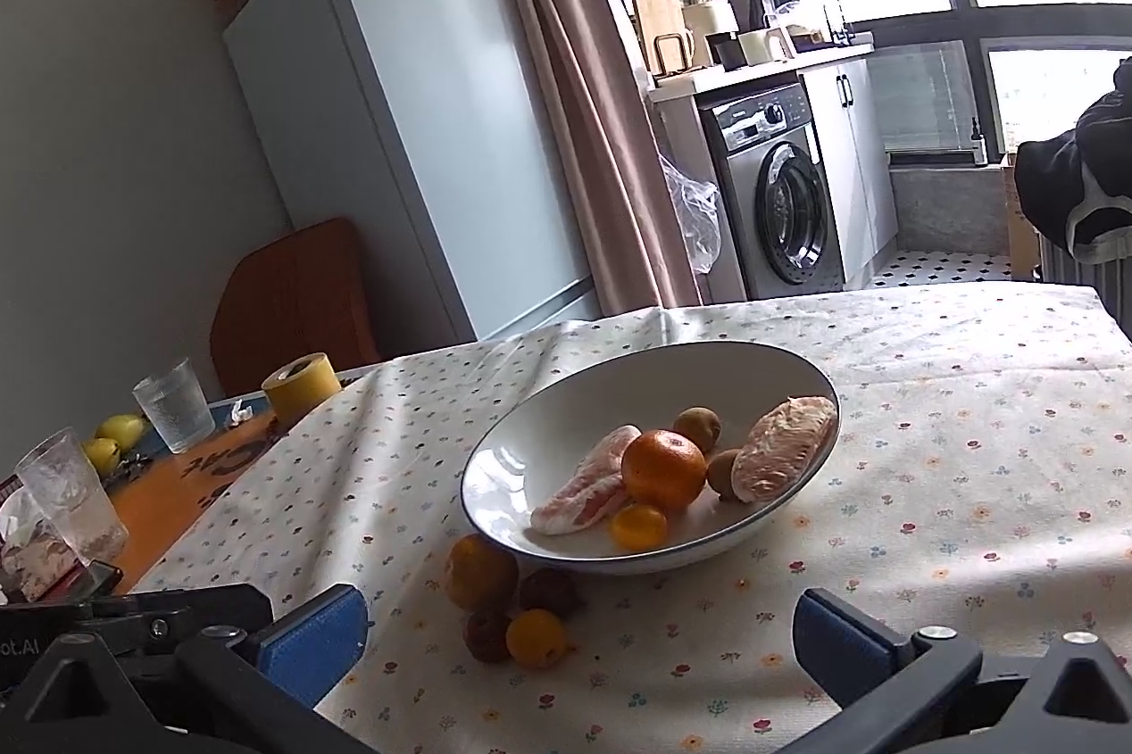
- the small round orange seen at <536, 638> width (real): 2.6 centimetres
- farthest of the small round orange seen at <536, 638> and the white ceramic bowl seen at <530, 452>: the white ceramic bowl
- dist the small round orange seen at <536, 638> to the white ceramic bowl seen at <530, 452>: 15.2 centimetres
